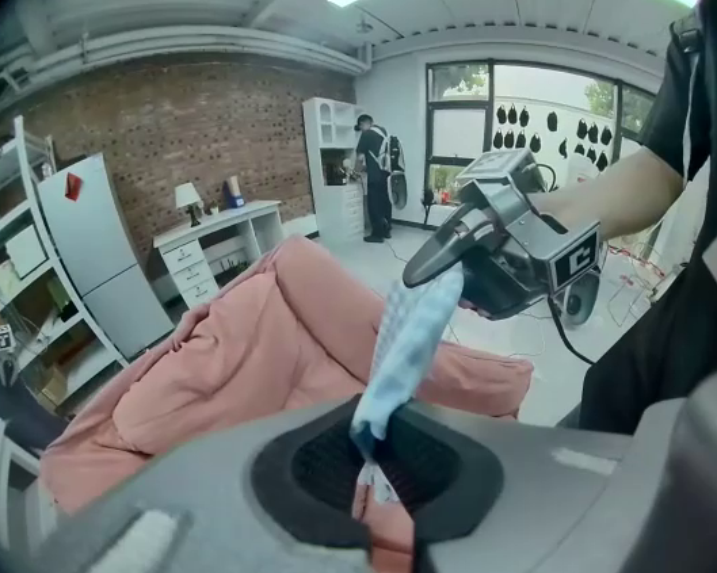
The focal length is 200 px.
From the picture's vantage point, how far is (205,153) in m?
1.639

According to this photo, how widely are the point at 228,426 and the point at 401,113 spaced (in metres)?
3.780

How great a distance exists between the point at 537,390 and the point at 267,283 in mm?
1424

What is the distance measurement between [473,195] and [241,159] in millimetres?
2678

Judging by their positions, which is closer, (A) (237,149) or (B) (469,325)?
(B) (469,325)

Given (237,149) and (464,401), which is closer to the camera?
(464,401)

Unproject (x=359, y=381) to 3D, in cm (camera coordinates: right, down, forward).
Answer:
(0.2, 22.7, 46.1)

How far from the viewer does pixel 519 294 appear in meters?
0.159

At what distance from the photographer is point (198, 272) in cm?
154.5

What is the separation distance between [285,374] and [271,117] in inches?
115.94

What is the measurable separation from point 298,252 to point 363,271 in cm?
171.9

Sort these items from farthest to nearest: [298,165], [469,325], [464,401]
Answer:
1. [298,165]
2. [469,325]
3. [464,401]

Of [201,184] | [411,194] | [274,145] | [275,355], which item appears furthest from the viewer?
[411,194]

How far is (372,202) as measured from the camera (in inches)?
105.16

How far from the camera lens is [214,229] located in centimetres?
159.3

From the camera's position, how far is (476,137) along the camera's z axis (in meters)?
2.310

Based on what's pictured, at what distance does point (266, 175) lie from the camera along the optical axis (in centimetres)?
226.3

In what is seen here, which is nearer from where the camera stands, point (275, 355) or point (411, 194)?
point (275, 355)

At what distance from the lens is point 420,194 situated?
3043 mm

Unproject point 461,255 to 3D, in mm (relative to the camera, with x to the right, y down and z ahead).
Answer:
(99, -31, 182)

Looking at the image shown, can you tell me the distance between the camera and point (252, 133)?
1.932 metres

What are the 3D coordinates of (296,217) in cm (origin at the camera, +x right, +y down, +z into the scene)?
(-89.6, -99.5, 281.0)

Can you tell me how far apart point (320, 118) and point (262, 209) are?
4.984 feet
